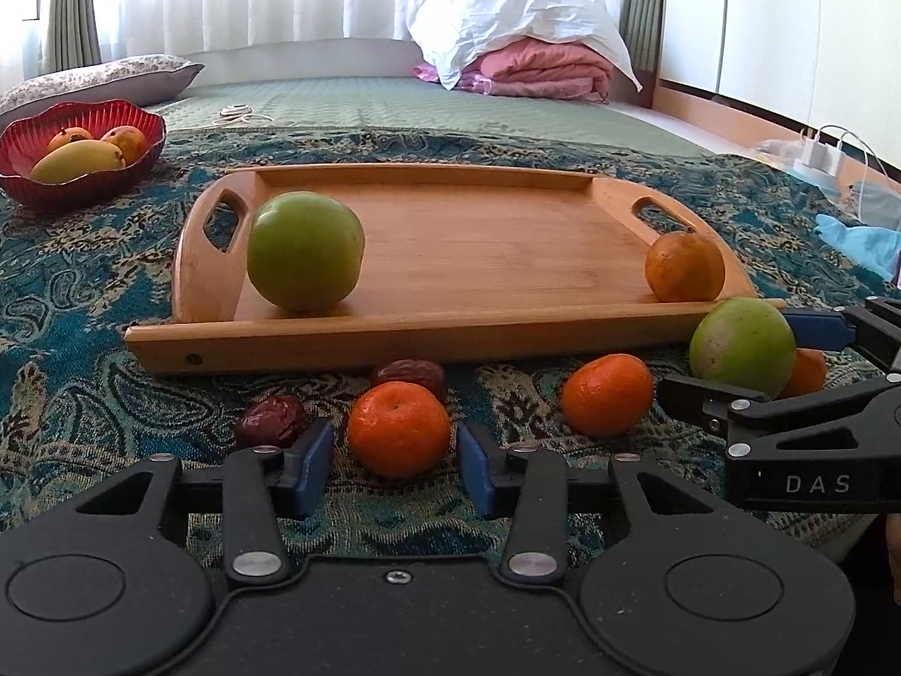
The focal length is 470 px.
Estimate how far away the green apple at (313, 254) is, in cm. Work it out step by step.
Physical span ≈ 5.3 cm
Endpoints: (248, 242), (361, 263)
Span in the image = √((361 − 248)² + (263 − 242)²) = 115 px
Distance from the camera = focal length × physical span ÷ span in the image = 470 × 5.3 ÷ 115 = 21.7 cm
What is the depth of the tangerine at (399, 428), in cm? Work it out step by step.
Physical span ≈ 3.4 cm
Endpoints: (389, 478), (409, 382)
Span in the image = √((409 − 389)² + (478 − 382)²) = 98 px
Distance from the camera = focal length × physical span ÷ span in the image = 470 × 3.4 ÷ 98 = 16.3 cm
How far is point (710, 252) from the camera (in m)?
0.23
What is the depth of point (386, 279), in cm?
26.8
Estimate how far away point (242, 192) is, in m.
0.33
